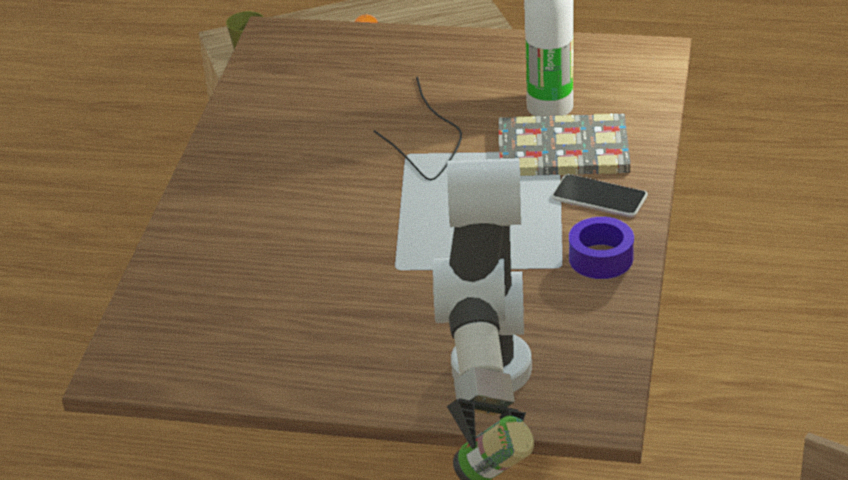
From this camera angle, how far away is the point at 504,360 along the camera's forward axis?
2.744m

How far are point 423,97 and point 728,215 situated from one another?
1.312 metres

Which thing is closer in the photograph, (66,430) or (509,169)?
(509,169)

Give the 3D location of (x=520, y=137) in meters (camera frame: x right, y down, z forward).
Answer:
(0.178, -0.189, 3.265)

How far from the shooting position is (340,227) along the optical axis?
311.3 cm

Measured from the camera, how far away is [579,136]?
325.7cm

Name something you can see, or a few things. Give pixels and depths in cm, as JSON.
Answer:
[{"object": "phone", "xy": [599, 195], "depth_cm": 313.1}]

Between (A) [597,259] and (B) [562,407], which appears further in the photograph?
(A) [597,259]

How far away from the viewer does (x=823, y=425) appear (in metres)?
3.853

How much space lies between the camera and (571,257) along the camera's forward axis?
9.774 feet

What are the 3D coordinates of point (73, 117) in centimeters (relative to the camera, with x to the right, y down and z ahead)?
(-98.5, -34.4, 496.7)

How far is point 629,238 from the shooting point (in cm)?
296.7

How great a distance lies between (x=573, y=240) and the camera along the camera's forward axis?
2.971 meters

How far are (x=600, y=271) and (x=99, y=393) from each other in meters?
0.845

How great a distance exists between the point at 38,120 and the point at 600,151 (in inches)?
88.55

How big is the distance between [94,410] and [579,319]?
2.604 ft

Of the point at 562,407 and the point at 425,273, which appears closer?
the point at 562,407

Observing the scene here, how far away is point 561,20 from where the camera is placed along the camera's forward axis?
3216mm
